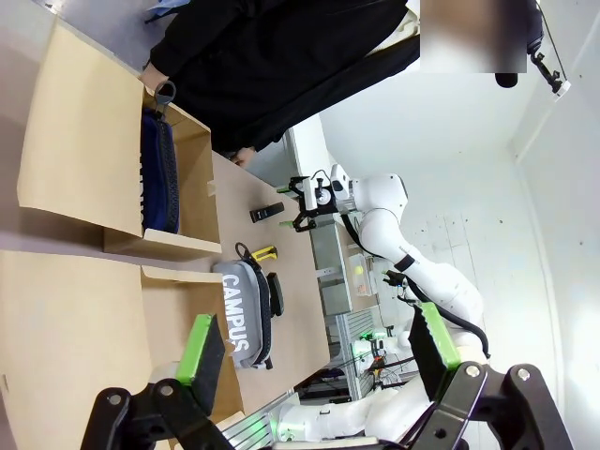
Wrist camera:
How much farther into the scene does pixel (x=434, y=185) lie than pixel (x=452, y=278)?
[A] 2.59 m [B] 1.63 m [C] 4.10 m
A
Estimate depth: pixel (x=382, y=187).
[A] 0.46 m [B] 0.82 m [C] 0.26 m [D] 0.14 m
B
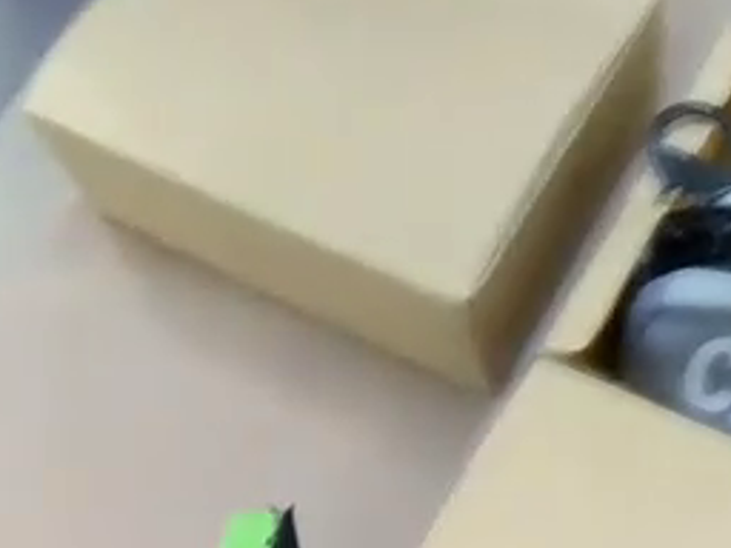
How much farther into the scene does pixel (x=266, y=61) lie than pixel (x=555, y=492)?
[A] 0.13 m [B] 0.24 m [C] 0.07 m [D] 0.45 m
A
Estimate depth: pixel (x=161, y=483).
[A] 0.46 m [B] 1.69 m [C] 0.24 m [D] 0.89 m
A
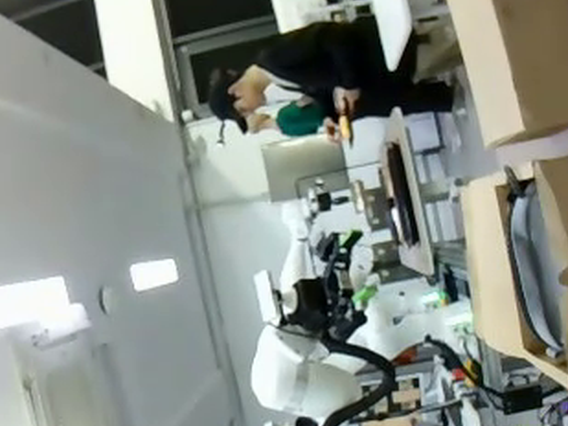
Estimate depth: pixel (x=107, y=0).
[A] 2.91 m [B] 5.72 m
B
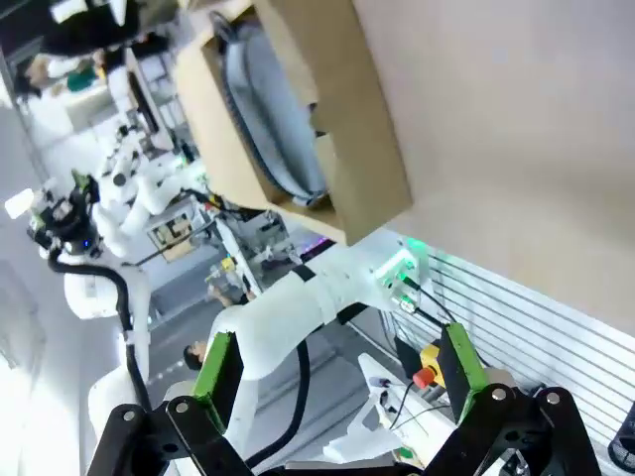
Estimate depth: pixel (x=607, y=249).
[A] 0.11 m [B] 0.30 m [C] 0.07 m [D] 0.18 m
D
